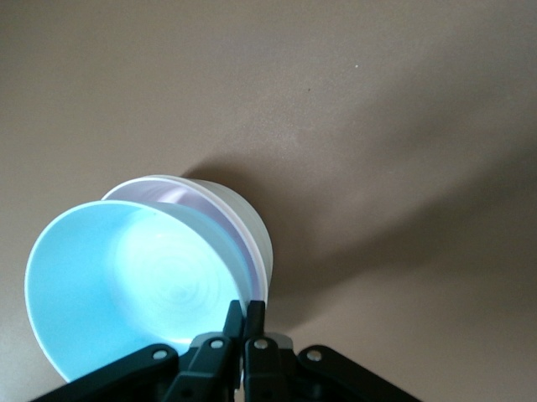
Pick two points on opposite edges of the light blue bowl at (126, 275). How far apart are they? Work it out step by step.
Real span: about 10.0 cm
Opposite edges: (26, 305), (240, 251)
Span in the image = sqrt((240 - 26)^2 + (305 - 251)^2) = 221 px
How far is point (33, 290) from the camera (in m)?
0.148
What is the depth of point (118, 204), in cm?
15.2
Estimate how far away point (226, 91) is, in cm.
20.1
